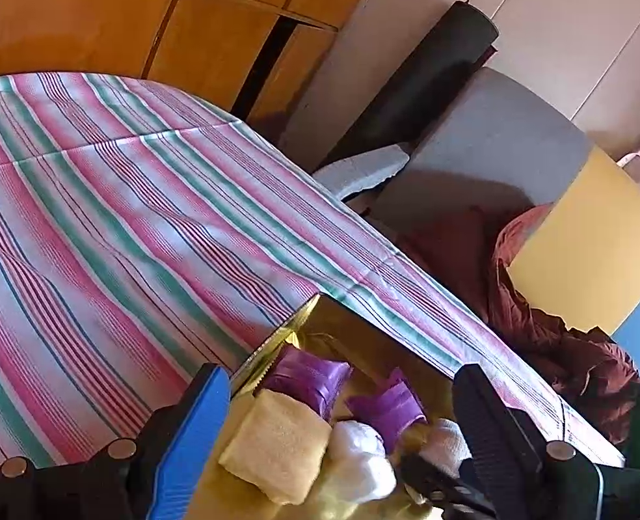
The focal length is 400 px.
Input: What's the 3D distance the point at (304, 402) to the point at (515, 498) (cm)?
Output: 22 cm
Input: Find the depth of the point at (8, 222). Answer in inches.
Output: 11 in
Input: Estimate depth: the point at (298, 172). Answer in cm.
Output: 60 cm
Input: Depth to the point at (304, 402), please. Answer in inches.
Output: 11 in
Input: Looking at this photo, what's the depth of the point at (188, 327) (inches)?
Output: 12 in
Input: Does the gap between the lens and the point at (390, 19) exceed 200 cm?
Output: no
